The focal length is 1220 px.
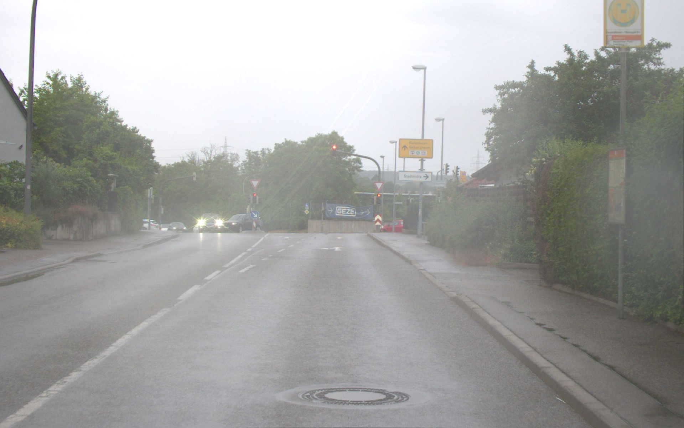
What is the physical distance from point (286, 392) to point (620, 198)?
6.34m

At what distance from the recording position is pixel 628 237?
46.6ft

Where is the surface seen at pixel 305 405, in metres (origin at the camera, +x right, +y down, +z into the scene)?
(-0.25, 1.41, 8.87)

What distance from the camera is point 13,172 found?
130 ft

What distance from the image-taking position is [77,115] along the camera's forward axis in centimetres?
7310

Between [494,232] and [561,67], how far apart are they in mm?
4012

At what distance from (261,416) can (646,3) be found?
7504 millimetres

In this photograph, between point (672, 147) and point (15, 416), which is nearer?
point (15, 416)

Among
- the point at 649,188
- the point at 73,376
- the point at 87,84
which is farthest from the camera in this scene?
the point at 87,84

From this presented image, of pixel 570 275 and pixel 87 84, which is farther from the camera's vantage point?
pixel 87 84

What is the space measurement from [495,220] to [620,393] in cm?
1972

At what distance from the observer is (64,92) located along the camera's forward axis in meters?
73.7

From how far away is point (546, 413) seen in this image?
862 cm

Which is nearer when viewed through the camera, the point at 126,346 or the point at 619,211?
the point at 126,346

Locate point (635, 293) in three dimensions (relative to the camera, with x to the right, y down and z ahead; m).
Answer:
(3.41, 0.95, 14.04)

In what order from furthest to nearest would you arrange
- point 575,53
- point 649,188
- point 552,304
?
point 575,53
point 552,304
point 649,188

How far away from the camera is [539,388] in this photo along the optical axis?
967 cm

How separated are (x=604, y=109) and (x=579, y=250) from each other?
8631 millimetres

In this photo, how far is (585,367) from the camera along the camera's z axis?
996cm

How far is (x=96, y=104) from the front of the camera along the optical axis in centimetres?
7623

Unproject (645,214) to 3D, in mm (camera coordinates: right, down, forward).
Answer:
(3333, 58, 13293)

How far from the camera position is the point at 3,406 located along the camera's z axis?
28.9 feet

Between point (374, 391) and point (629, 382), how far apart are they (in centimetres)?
194
